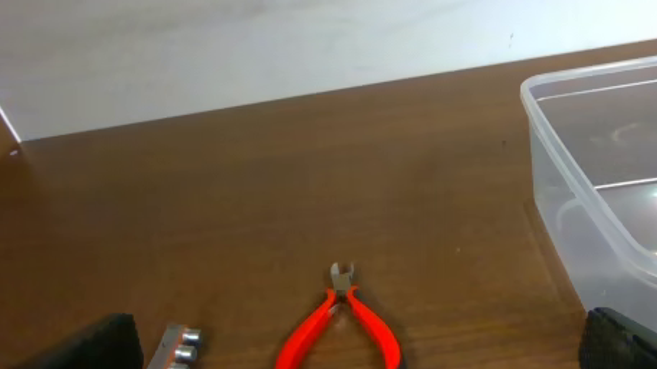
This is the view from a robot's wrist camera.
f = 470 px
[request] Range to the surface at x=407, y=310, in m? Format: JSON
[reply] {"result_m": 0.297}
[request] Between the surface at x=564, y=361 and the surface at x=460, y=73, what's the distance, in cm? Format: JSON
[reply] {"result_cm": 40.8}
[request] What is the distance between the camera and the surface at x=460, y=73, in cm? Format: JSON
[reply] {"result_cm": 57.6}
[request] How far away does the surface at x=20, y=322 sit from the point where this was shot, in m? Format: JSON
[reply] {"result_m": 0.376}
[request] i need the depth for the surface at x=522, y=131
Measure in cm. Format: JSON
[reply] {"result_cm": 43.7}
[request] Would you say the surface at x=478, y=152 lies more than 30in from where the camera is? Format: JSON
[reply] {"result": false}
